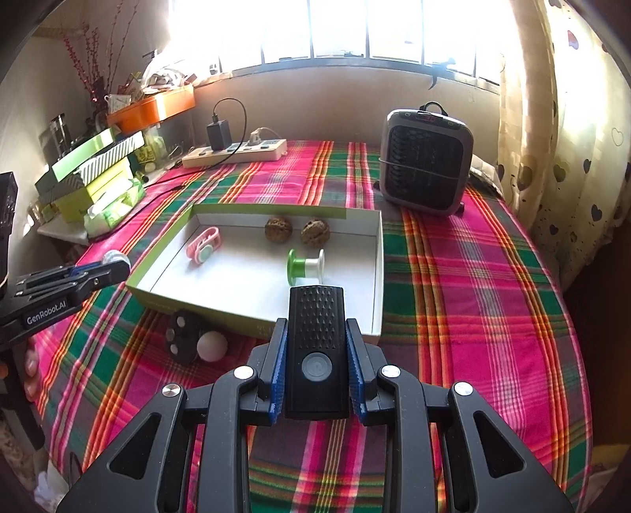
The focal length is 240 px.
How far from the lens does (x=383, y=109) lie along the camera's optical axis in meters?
0.49

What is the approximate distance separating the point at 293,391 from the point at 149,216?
0.40m

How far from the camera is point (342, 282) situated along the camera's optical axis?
22.3 centimetres

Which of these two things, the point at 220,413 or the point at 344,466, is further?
the point at 344,466

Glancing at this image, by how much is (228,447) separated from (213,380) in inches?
5.37

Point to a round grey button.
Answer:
(317, 367)

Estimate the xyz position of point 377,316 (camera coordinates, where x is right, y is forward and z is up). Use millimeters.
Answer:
(45, 164, -36)

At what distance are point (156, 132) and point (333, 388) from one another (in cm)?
69.8

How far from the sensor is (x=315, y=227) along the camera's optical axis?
241mm

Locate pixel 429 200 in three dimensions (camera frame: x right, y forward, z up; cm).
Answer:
(14.5, 27.3, 8.1)

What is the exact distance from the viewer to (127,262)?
16.3 centimetres

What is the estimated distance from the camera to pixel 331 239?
0.865ft

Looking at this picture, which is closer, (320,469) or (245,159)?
(320,469)

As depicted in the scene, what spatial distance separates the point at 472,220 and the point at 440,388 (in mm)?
302

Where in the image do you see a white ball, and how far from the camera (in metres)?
[212,345], 0.164 metres

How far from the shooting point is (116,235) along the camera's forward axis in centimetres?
32.0

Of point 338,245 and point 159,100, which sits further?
point 159,100

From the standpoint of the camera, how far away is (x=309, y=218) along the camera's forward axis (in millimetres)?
266

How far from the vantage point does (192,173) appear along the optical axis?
0.46 meters
